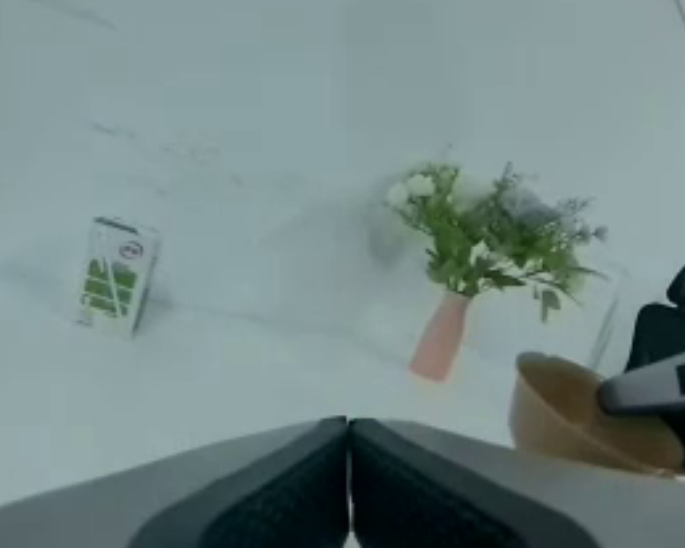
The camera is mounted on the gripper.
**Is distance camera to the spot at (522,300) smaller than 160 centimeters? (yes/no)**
Yes.

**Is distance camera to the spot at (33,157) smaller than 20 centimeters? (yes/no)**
No.

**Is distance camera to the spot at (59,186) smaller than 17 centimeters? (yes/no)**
No.

